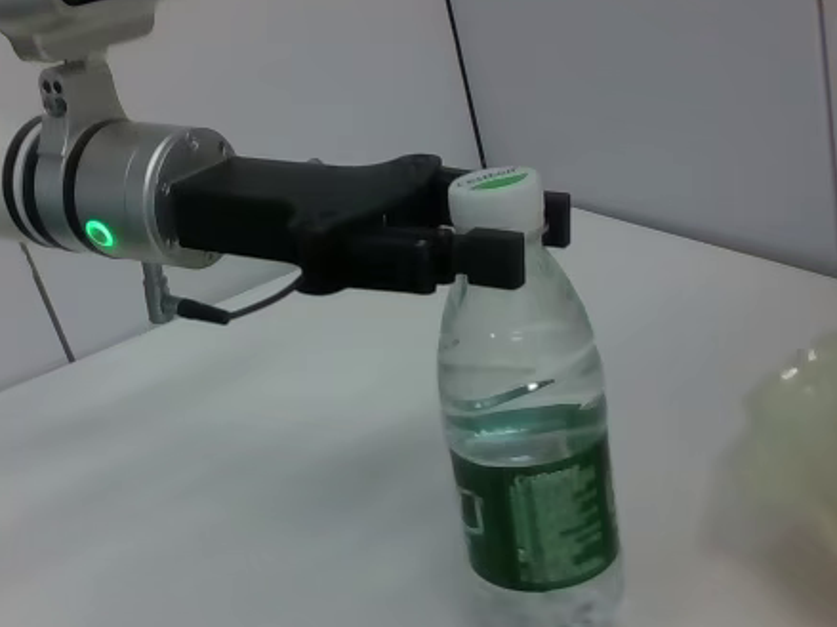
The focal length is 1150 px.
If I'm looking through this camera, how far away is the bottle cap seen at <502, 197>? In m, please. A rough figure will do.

0.37 metres.

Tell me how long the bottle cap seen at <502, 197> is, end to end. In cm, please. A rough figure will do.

3 centimetres.

